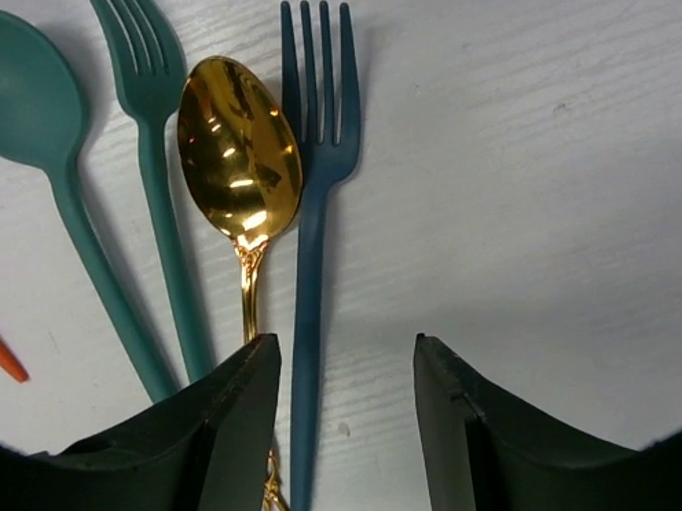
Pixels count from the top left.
**Estimate depth: the blue-grey fork at 315,192. Reply in plain English.**
I'd say 15.3 centimetres.

**Estimate depth: the teal spoon at 13,83. Reply in plain English.**
I'd say 15.1 centimetres.

**Estimate depth: the point at 205,276. Reply in plain English.**
I'd say 16.9 centimetres.

**Estimate depth: the gold spoon at 238,151. Reply in plain English.**
I'd say 13.8 centimetres.

**Estimate depth: the point at 413,418. Reply in plain English.**
I'd say 16.9 centimetres.

**Estimate depth: the point at 165,17. Reply in plain English.**
I'd say 15.4 centimetres.

**For the log: distance between the teal spoon at 13,83 and the blue-grey fork at 315,192? Reply in plain English.**
About 8.9 centimetres.

